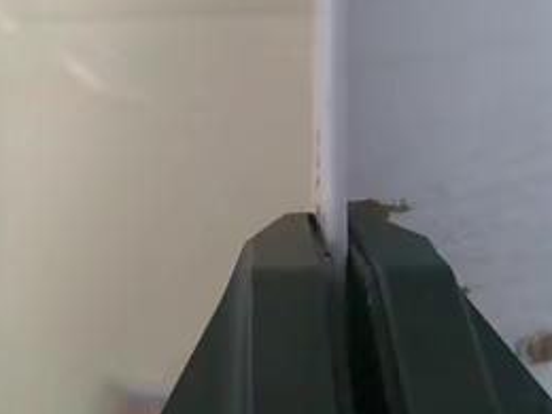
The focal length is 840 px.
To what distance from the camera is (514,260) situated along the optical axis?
117mm

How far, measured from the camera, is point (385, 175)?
0.378 ft

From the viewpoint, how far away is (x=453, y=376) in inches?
2.60

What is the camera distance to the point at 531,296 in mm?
116

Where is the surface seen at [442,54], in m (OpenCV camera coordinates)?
(0.024, -0.022, 0.122)

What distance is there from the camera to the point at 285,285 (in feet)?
0.246

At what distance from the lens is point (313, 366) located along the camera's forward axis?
0.221 ft

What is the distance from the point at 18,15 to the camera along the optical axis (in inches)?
11.21

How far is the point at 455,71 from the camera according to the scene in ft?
0.398

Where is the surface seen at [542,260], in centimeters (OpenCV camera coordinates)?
(3.7, 0.7, 11.7)

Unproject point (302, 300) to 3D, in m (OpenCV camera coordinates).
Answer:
(0.002, 0.008, 0.073)

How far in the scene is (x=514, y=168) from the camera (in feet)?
0.389
